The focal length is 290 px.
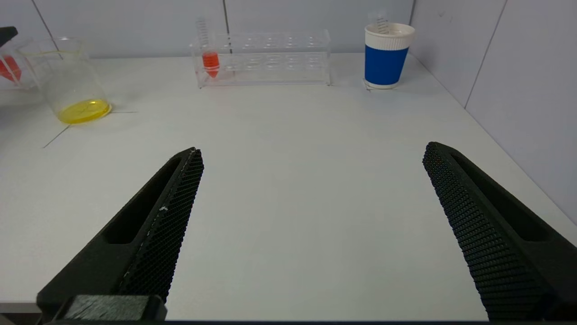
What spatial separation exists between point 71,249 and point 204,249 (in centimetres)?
12.1

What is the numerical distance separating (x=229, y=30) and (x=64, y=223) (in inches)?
20.29

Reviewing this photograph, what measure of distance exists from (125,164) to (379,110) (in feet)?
1.178

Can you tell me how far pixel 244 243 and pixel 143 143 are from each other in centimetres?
22.6

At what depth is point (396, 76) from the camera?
49.1 cm

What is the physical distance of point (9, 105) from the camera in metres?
0.494

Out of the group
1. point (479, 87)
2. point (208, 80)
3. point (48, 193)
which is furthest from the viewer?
point (208, 80)

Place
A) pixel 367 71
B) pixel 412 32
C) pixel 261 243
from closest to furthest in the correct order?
pixel 261 243 < pixel 412 32 < pixel 367 71

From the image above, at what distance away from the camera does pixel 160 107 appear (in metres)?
0.475

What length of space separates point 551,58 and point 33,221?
1.782 feet

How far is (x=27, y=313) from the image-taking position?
22.9 centimetres

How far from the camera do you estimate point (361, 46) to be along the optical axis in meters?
0.663

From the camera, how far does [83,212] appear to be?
0.297 m

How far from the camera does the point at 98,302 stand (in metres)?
0.060

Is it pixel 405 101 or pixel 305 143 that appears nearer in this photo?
pixel 305 143

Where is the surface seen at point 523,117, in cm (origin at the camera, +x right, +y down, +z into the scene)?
(26.4, -5.5, 33.0)

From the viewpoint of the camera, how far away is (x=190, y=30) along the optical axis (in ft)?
2.119

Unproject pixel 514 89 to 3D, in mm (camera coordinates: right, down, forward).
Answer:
(264, -91, 344)

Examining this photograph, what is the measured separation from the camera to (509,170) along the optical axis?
332mm

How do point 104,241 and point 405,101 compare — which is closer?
point 104,241

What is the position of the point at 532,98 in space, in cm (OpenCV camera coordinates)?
(26.4, -7.4, 31.8)

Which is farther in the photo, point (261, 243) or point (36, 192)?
point (36, 192)

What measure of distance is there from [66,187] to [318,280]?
0.299 meters
